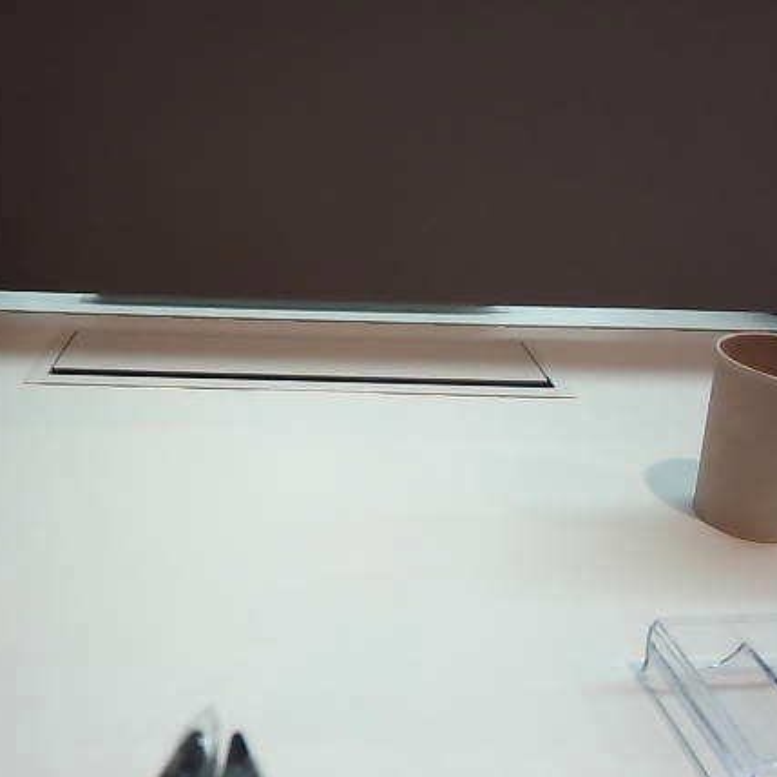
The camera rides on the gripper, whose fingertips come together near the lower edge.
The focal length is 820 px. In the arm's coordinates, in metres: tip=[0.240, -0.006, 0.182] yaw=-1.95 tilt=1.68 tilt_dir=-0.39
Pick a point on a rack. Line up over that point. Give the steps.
Rack: at (757, 712)
Where the gripper would land: below the image
Gap right in the image ~ 0.186 m
Gap up in the image ~ 0.180 m
Image right, in the arm's axes = (cos(yaw), sin(yaw)) = (cos(-1.95), sin(-1.95)) = (-0.370, -0.929)
Image up, in the arm's axes = (-sin(yaw), cos(yaw)) = (0.929, -0.370)
Move = gap right * image right + gap up * image up = 0.186 * (-0.370, -0.929) + 0.180 * (0.929, -0.370) = (0.098, -0.239) m
Goal = tip + move = (0.240, -0.006) + (0.098, -0.239) = (0.338, -0.245) m
Distance to move = sqrt(0.098**2 + (-0.239)**2) = 0.258 m
Lined up to begin with (within 0.02 m)? 0.258 >= 0.02, so no
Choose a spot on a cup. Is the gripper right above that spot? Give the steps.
Cup: at (776, 435)
Where the gripper would land: below the image
Gap right in the image ~ 0.236 m
Gap up in the image ~ 0.290 m
Image right, in the arm's axes = (cos(yaw), sin(yaw)) = (cos(-1.95), sin(-1.95)) = (-0.370, -0.929)
Image up, in the arm's axes = (-sin(yaw), cos(yaw)) = (0.929, -0.370)
Move = gap right * image right + gap up * image up = 0.236 * (-0.370, -0.929) + 0.290 * (0.929, -0.370) = (0.182, -0.327) m
Goal = tip + move = (0.240, -0.006) + (0.182, -0.327) = (0.422, -0.333) m
Distance to move = sqrt(0.182**2 + (-0.327)**2) = 0.374 m
Lined up (within 0.02 m)? 0.374 >= 0.02, so no
